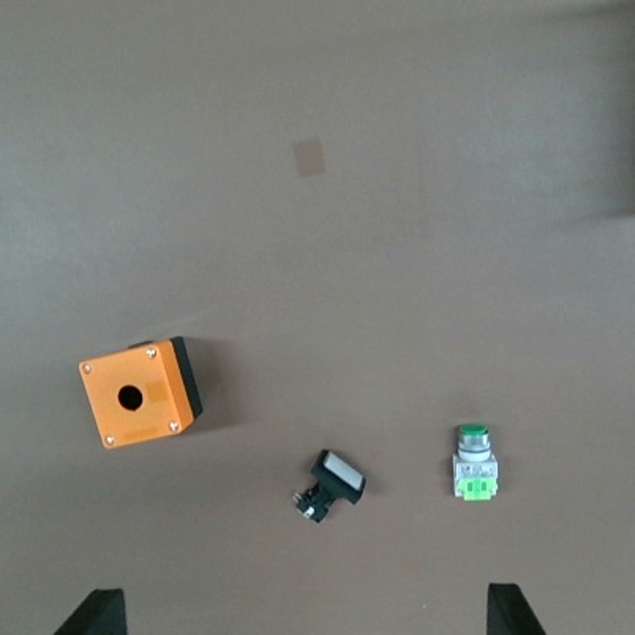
what length is the green-capped button seen at (473, 463)
I need it in mm. Reply in plain English. Approximately 69 millimeters.
how far away is the small black-and-white switch seen at (332, 482) from the green-capped button seen at (473, 463)
I need it in mm. Reply in plain English. roughly 126 millimeters
How wide is the green-capped button seen at (473, 463), so I know how far to open the claw (mm)? Reply in plain English. Somewhere near 40 millimeters.
What's the depth of the green-capped button seen at (473, 463) in this frame (mm)? Reply in plain English. About 541 millimeters from the camera.
